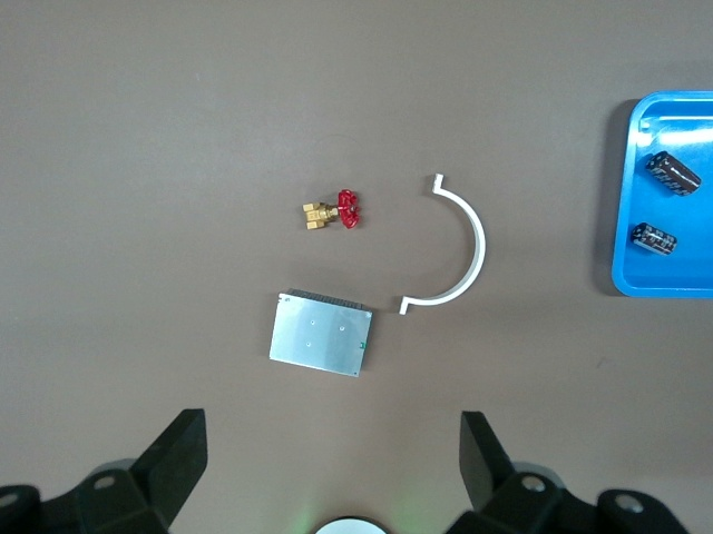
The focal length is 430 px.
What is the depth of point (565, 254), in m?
0.60
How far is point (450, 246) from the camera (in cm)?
60.7
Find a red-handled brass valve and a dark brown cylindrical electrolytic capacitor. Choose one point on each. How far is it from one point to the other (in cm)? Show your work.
Red-handled brass valve: pixel (320, 214), depth ≈ 58.3 cm
Dark brown cylindrical electrolytic capacitor: pixel (666, 169), depth ≈ 55.0 cm
Gap across the image ≈ 45.1 cm
Depth gap = 58.3 - 55.0 = 3.3 cm
Distance = √(gap across the image² + depth gap²) = √(45.1² + 3.3²) = 45.2 cm
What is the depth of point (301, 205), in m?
0.61
